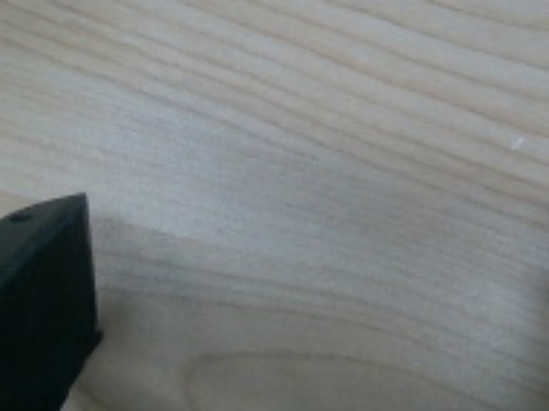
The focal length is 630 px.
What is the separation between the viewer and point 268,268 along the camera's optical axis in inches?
4.13

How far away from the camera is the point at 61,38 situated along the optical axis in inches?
5.08

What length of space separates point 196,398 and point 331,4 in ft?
0.28

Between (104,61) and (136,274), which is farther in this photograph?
(104,61)

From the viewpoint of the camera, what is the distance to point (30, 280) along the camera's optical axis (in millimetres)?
71

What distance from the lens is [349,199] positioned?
111 millimetres

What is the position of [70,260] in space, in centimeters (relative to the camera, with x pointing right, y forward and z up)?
(-2.6, 8.1, -0.7)

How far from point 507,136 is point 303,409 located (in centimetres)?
6.3

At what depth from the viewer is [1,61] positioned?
12.6cm

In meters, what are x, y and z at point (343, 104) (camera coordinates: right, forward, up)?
(0.013, 0.120, 0.019)

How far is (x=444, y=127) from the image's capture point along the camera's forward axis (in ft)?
0.39

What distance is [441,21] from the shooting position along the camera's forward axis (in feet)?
0.43

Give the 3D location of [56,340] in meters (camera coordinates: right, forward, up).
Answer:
(-0.027, 0.077, -0.017)

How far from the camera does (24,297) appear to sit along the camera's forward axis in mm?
70

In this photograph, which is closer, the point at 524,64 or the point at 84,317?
the point at 84,317

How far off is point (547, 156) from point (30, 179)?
95mm

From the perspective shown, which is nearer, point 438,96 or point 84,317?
point 84,317

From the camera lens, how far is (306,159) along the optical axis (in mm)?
115

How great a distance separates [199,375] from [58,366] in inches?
0.96

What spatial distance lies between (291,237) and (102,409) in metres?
0.04
